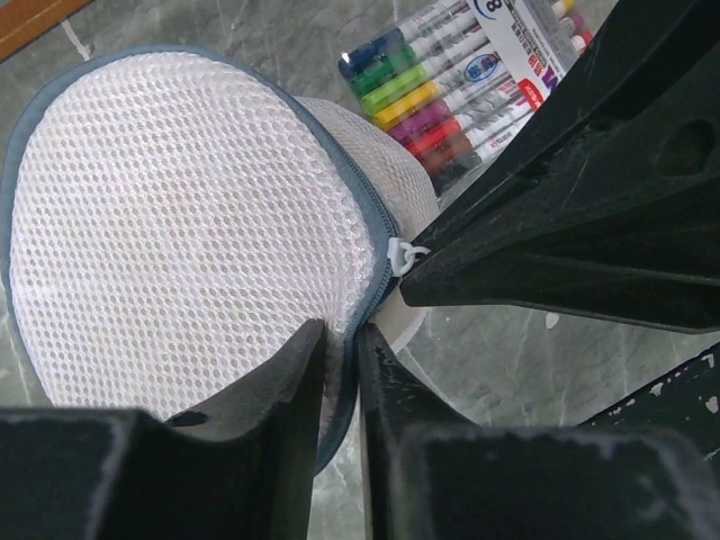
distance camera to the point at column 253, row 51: 0.291 meters
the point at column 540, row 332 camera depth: 0.316 meters
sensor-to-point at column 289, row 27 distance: 0.292 meters
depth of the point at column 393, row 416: 0.077 meters
